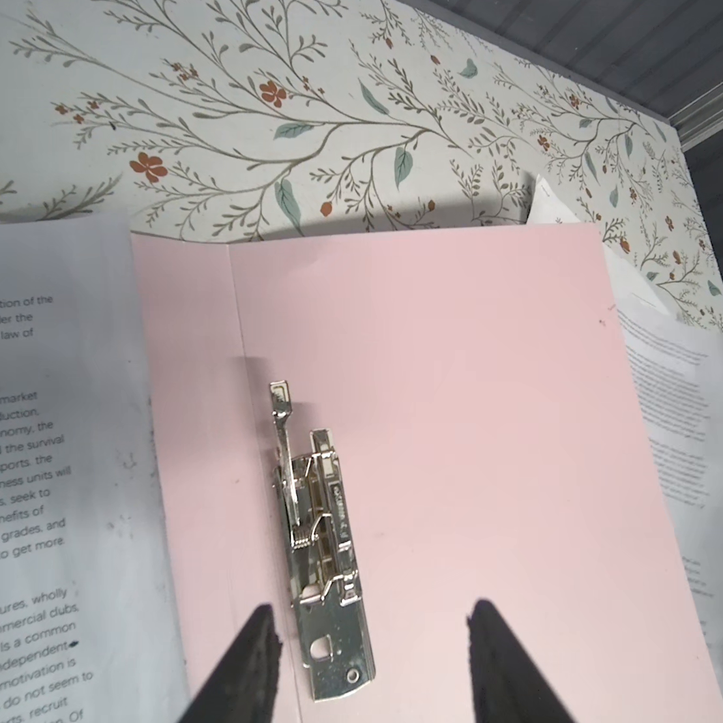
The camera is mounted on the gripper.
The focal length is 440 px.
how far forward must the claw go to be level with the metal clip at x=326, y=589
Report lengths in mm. 75 mm forward.
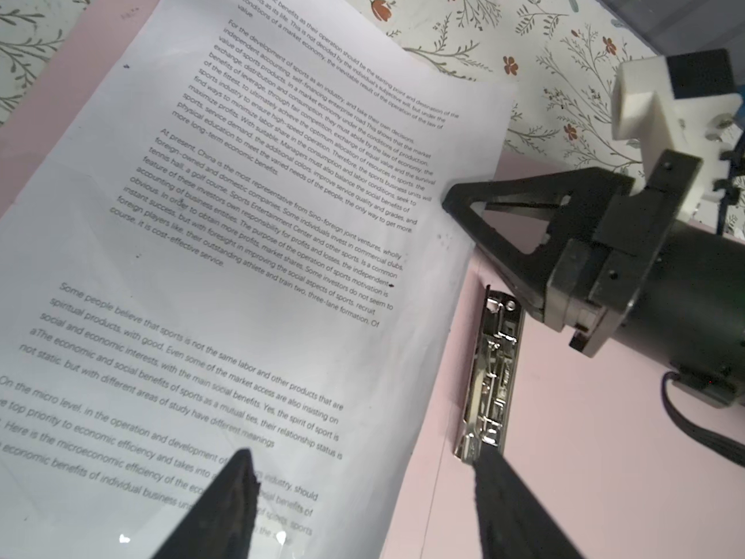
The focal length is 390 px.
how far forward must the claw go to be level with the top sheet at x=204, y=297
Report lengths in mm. 99 mm forward.
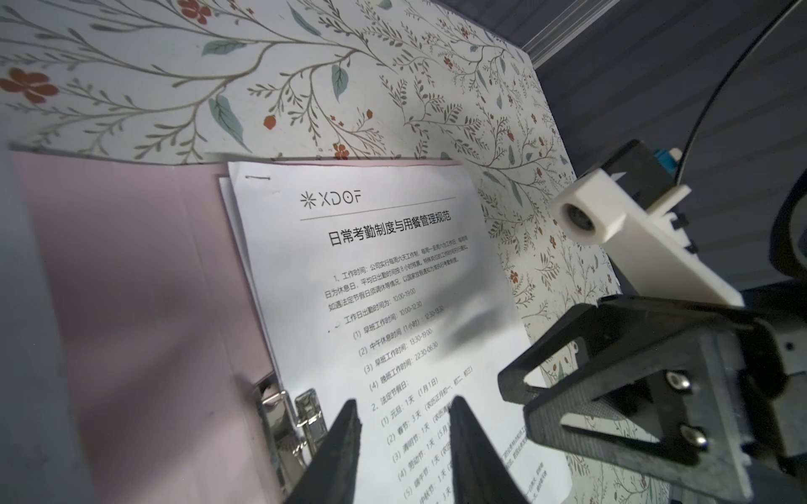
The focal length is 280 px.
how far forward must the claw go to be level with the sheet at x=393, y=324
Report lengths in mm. 85 mm forward.
